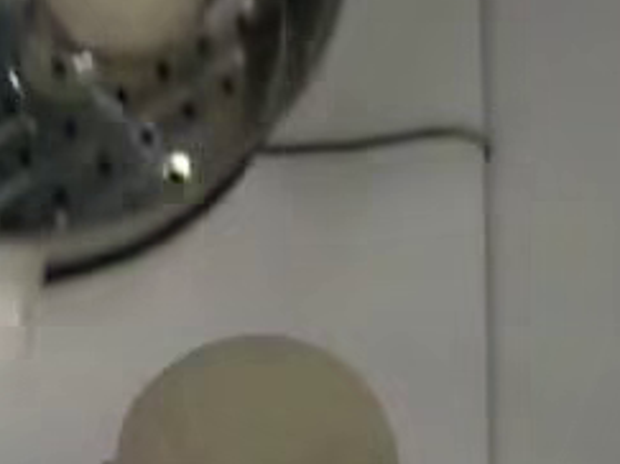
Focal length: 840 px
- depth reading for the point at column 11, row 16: 375 mm
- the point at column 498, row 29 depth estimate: 652 mm
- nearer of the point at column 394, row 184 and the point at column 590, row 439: the point at column 590, row 439
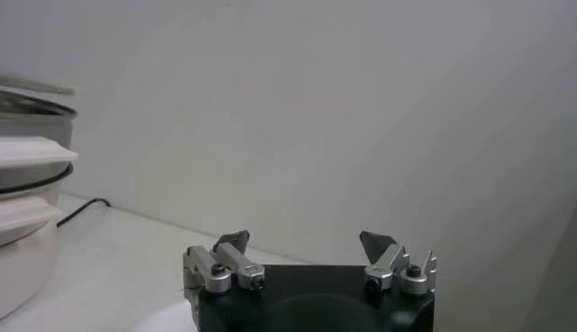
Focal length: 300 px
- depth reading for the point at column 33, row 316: 329 mm
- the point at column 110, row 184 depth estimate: 650 mm
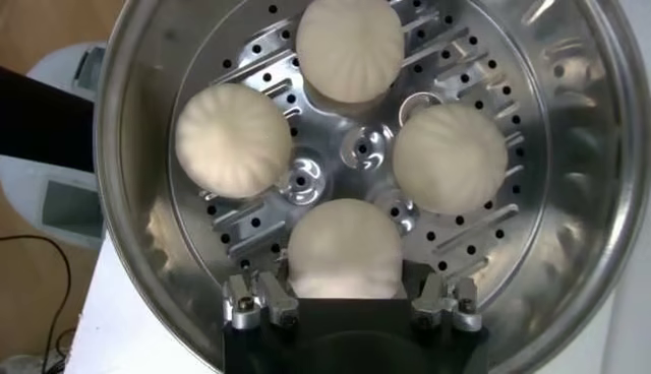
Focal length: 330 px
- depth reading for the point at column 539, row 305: 188 mm
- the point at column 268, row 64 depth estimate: 245 mm
